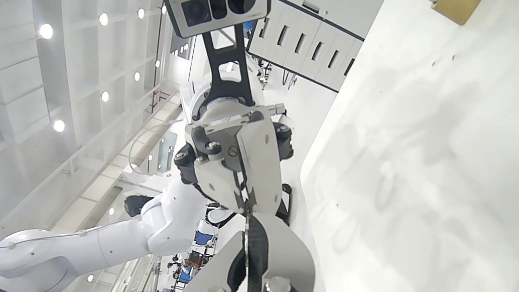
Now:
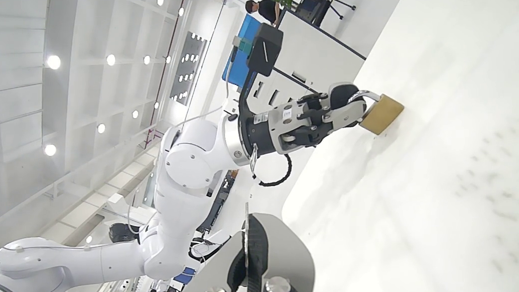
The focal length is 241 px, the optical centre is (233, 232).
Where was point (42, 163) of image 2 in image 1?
[54, 139]
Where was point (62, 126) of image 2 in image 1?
[66, 99]
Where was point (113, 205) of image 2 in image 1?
[129, 175]
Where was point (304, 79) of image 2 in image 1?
[317, 8]
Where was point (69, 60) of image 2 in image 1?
[61, 26]
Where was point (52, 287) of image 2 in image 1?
[57, 278]
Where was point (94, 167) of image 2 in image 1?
[105, 138]
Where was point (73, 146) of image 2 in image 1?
[81, 118]
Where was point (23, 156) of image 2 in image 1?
[33, 136]
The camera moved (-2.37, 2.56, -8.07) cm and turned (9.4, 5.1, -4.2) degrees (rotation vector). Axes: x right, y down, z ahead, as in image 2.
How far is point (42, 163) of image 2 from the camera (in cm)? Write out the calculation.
In image 1: (54, 139)
Lens distortion: too large to triangulate
Depth by eye ≈ 365.9 cm
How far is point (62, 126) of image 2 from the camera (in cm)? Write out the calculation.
In image 1: (66, 99)
Lens distortion: too large to triangulate
Depth by eye ≈ 367.3 cm
